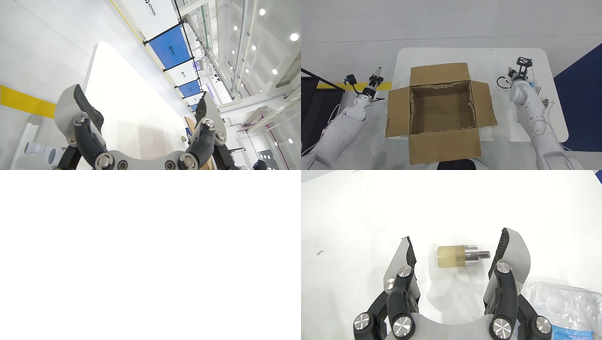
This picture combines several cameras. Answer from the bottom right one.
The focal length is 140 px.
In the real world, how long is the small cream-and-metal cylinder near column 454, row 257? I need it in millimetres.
62
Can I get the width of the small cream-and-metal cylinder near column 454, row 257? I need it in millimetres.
24
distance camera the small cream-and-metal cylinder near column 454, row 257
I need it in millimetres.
153
